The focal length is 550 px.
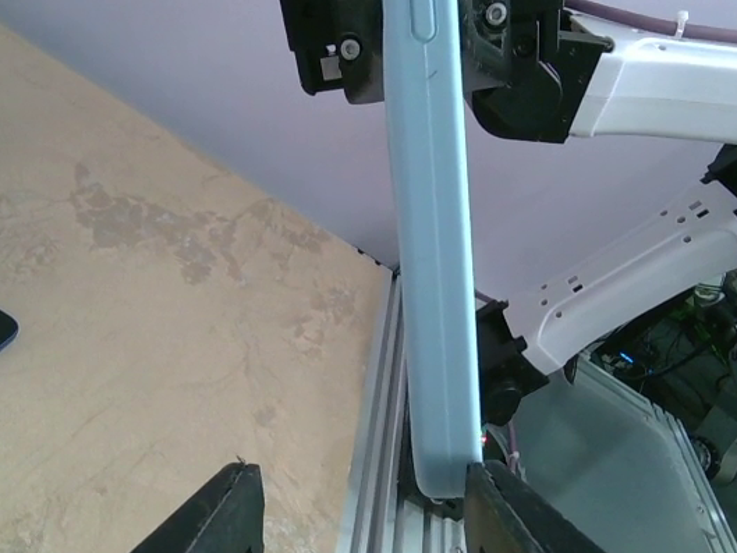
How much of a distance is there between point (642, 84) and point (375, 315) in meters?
0.405

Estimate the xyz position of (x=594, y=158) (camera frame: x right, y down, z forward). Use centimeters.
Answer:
(29.3, -15.3, 71.8)

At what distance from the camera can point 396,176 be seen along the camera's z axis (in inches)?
3.66

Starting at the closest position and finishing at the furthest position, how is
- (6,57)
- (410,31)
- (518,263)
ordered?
(410,31), (6,57), (518,263)

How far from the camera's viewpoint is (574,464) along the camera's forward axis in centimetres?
68.2

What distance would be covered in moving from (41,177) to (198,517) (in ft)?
1.716

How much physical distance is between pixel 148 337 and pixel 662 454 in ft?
2.613

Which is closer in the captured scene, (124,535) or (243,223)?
(124,535)

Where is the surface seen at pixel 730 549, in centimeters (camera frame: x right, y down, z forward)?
(50.6, 38.1, 74.8)

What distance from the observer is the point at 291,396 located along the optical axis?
0.487m

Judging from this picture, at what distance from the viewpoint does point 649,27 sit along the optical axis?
33.1cm

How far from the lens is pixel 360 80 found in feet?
0.635

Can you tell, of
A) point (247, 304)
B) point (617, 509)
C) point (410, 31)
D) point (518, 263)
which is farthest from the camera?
point (518, 263)

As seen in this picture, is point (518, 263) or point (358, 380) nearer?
point (358, 380)

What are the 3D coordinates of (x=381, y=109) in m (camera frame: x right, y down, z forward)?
(0.016, -0.213, 0.705)

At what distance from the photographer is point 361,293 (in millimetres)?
673

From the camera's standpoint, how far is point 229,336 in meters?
0.493

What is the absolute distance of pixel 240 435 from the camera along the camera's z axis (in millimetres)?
426

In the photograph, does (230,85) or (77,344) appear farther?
(230,85)

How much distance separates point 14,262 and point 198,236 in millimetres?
183

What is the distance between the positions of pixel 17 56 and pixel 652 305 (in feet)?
2.280

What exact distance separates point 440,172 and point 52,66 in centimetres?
69.7

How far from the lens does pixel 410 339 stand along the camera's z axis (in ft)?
0.307
